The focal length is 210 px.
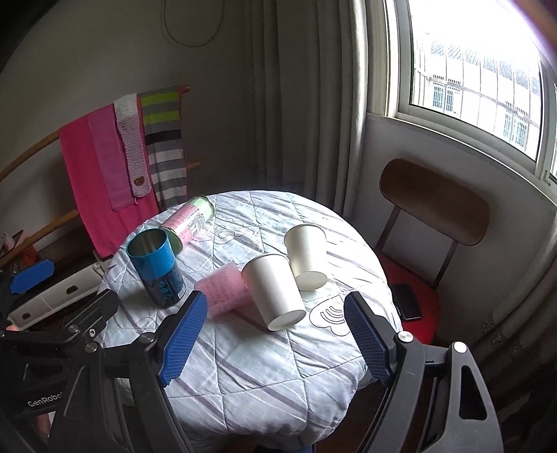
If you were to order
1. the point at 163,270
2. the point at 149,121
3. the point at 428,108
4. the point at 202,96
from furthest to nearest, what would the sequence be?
the point at 202,96
the point at 149,121
the point at 428,108
the point at 163,270

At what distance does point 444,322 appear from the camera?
2.059 ft

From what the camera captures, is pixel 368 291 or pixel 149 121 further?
pixel 149 121

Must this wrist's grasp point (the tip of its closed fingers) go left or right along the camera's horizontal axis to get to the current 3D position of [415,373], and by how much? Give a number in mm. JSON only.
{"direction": "right", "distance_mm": 46}

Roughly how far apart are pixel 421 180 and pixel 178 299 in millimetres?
760

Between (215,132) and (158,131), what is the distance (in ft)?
1.553

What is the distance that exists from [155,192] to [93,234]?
1.422 feet

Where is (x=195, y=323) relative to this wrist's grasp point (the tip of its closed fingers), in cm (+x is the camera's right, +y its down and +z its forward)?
(-4.1, 0.6, -3.1)

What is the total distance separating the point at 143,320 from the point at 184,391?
0.439 feet

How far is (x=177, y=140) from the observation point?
958 mm

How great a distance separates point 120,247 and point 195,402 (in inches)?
15.31

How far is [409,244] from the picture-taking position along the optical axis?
2.428 feet

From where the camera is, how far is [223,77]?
3.635 ft

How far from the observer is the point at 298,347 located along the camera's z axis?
0.243 meters

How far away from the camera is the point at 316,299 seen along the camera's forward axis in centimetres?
30.1

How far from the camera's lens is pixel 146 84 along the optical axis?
879 mm

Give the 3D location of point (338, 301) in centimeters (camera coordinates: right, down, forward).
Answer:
(9.4, 9.2, 29.5)

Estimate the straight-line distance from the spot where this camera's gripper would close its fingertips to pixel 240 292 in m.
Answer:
0.148

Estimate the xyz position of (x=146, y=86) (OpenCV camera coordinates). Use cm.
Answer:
(-78.0, -92.5, 88.8)

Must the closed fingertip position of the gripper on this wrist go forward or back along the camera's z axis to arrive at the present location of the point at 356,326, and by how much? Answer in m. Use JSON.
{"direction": "back", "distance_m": 0.034}

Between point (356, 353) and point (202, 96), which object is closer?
point (356, 353)

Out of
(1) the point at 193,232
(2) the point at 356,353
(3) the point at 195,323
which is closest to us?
(3) the point at 195,323

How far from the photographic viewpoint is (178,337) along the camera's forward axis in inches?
3.07

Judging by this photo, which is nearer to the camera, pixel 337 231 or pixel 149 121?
pixel 337 231

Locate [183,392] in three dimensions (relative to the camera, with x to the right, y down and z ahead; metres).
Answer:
(-0.108, 0.182, 0.188)

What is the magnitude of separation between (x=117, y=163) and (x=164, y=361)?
114.0cm

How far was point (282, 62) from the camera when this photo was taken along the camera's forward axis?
80.6cm
